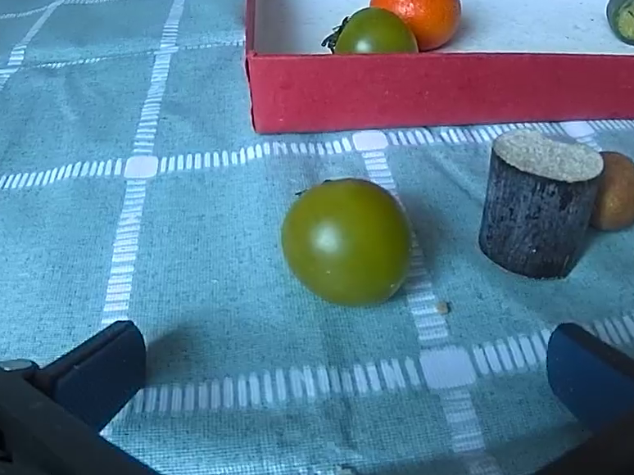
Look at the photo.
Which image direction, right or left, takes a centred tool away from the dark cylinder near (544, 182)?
Left
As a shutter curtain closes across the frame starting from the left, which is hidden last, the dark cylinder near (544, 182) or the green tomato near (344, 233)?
The dark cylinder
